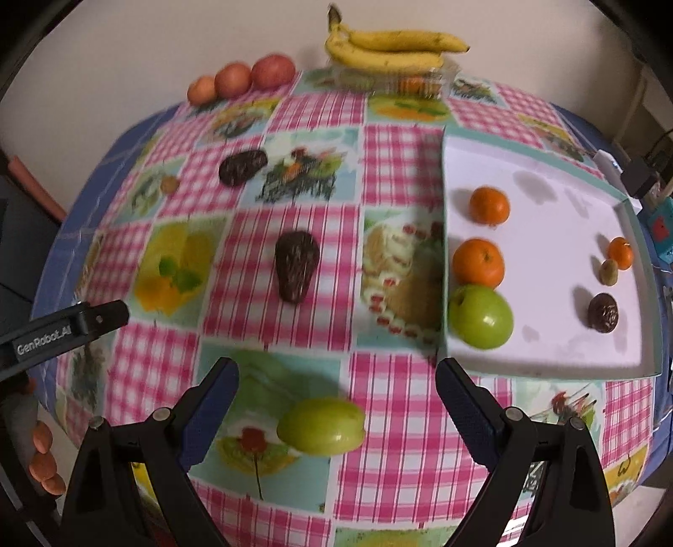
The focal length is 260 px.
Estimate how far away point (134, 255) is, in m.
0.24
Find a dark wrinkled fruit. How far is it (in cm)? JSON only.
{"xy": [298, 251], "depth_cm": 17.4}
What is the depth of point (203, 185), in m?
0.26
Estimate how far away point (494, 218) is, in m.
0.17
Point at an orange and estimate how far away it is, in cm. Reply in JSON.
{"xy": [478, 263], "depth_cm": 14.9}
